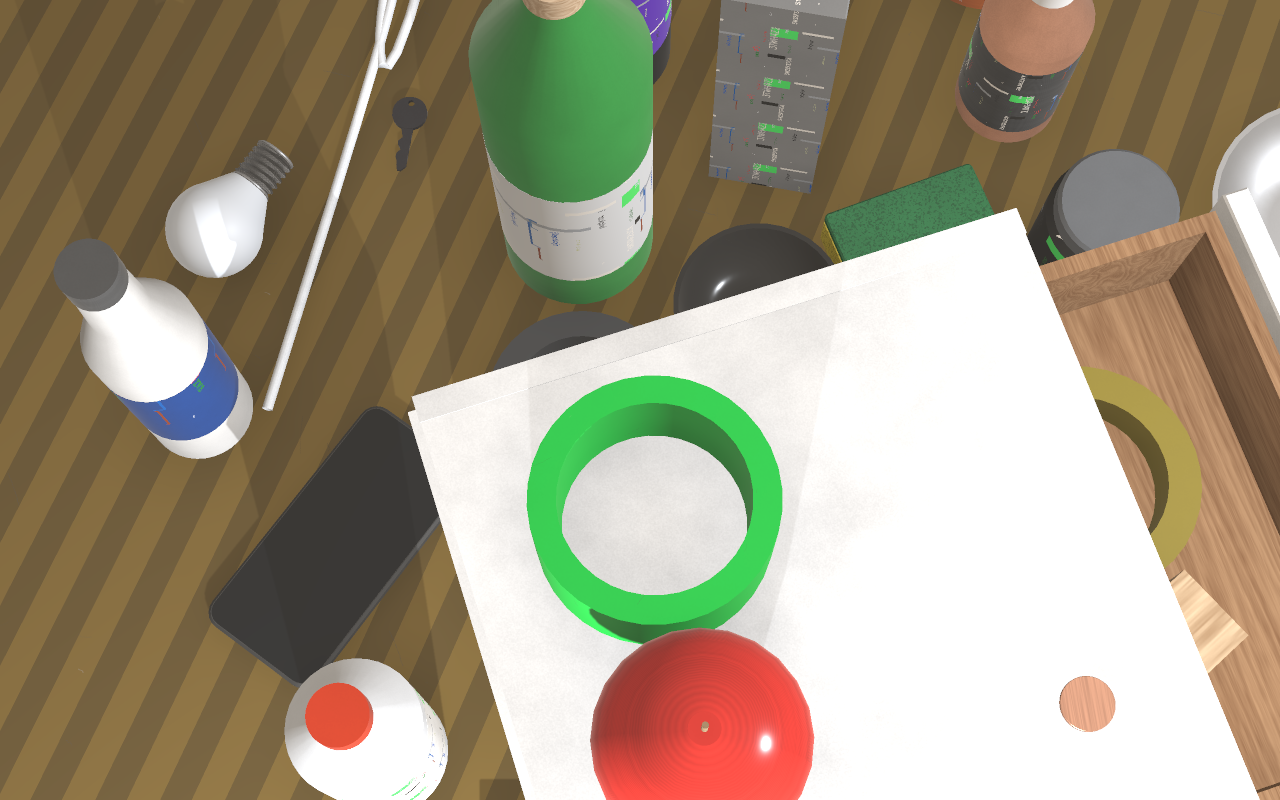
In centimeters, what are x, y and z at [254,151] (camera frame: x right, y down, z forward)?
(-22.6, -14.5, 109.9)

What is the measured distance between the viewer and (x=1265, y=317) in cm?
81.9

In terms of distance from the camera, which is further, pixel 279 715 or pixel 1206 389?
pixel 279 715

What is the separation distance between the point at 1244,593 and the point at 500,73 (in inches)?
16.31

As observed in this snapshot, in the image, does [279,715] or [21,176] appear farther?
[21,176]

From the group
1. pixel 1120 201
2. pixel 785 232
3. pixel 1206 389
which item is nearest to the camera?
pixel 1206 389

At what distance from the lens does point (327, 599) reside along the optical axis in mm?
1047

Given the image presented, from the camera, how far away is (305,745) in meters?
0.900

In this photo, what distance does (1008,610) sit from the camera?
75.7 centimetres

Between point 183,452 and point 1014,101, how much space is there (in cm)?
51.6

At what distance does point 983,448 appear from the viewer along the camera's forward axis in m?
0.776

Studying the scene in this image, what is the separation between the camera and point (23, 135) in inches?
44.77

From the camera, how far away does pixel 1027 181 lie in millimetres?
1125

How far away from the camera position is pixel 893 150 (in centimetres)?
113.1

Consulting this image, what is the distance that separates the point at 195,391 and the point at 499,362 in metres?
0.176

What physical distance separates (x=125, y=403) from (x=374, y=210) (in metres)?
0.210

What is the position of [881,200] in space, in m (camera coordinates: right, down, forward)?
(0.140, -0.115, 1.085)
